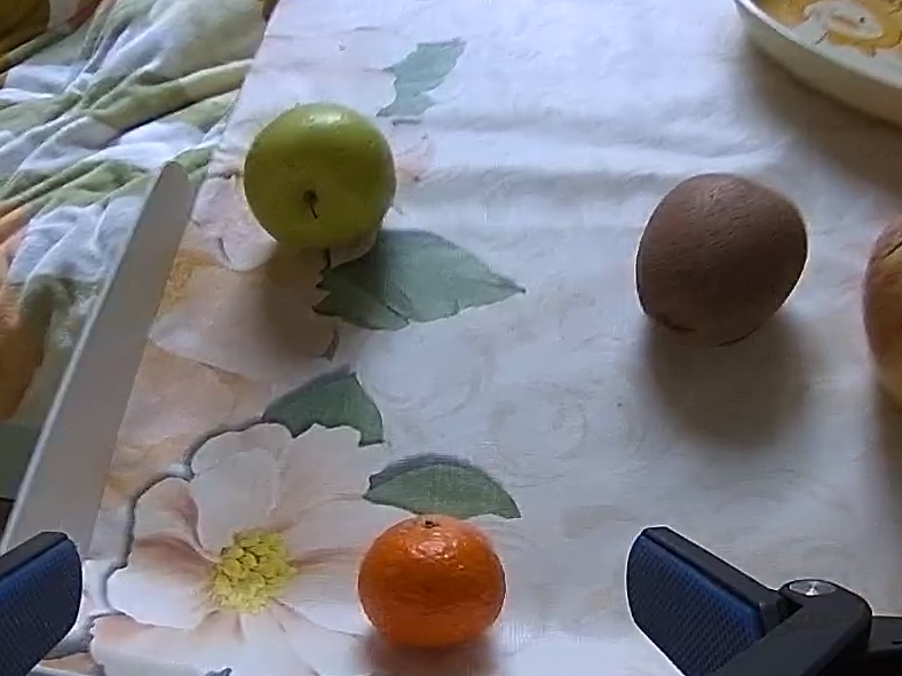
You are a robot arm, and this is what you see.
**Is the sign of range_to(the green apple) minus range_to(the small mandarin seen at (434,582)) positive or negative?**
positive

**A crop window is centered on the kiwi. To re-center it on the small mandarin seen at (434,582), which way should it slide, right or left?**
left

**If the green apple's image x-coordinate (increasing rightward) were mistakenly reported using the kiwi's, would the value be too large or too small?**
too large

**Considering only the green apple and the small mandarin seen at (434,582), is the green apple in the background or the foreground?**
the background

